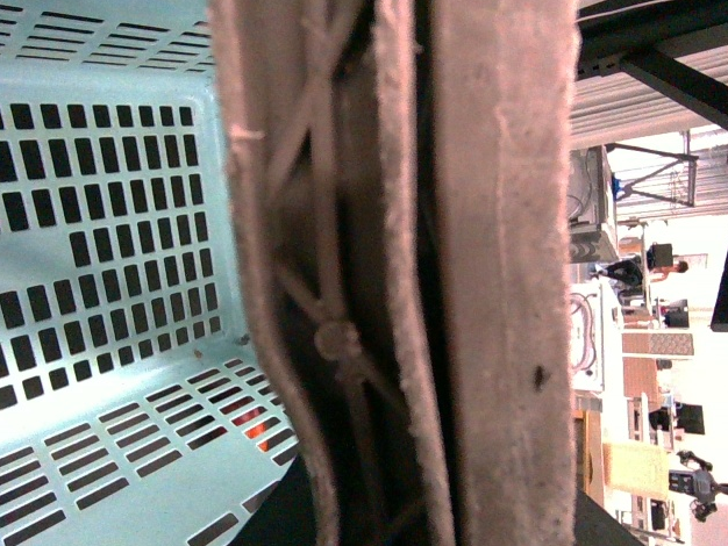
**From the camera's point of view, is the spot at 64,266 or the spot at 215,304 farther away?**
spot at 215,304

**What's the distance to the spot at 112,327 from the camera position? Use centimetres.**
14.7

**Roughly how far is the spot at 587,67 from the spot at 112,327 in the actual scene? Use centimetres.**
72.0

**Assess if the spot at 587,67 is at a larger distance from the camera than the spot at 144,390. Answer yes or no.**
yes

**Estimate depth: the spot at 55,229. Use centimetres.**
13.2

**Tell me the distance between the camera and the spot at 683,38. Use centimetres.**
58.8

